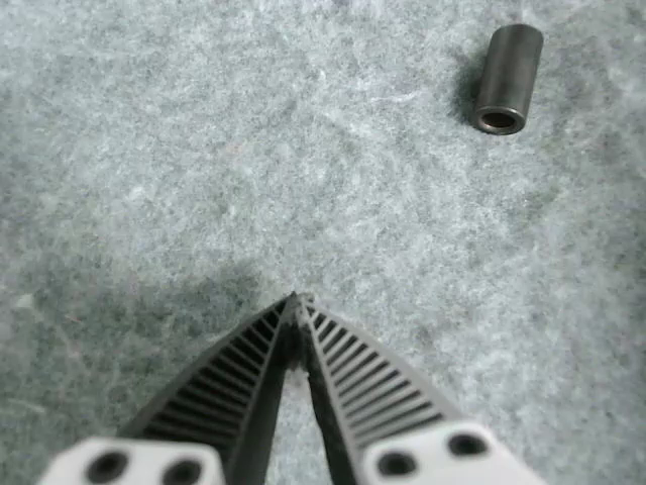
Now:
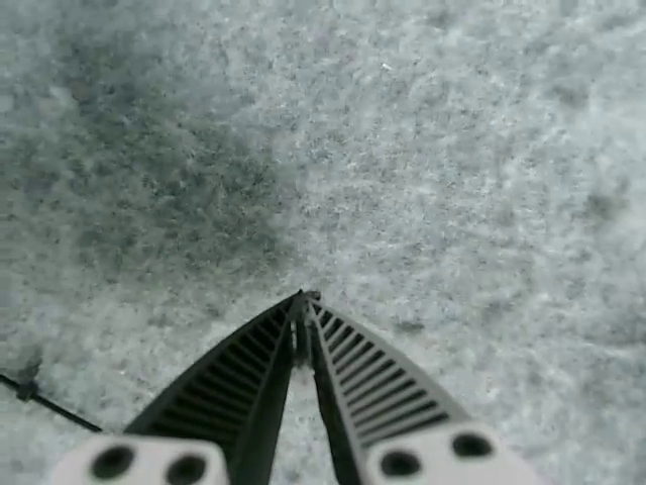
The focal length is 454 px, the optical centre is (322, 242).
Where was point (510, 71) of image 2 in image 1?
out of view
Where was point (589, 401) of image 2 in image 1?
[408, 151]
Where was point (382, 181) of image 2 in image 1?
[165, 43]
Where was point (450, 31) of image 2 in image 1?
out of view
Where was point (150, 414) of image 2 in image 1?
on the gripper
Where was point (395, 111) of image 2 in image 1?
out of view
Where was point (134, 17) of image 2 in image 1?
out of view
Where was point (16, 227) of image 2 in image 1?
out of view
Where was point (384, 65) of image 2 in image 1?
out of view
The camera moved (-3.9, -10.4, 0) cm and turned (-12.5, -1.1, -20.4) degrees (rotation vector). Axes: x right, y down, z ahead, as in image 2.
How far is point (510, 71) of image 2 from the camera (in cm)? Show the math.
In image 1: out of view, so can't triangulate
Depth ≈ 14.9 cm
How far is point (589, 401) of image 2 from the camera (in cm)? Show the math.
In image 1: (408, 151)
Lens distortion: small
Without the rotation = (408, 151) rotated by (12.5, 1.1, 20.4) degrees = (469, 84)
Disparity in y = 84 - 401 = -317 px
Pixels from centre = 84 - 242 = -158 px
Depth = (focal length × move down - pixels from centre × move ahead) / disparity = (454 × (-10.4) - (-158) × 0) / (-317) = (-4721.6 - 0) / (-317) = -4721.6 / (-317) = 14.9 cm
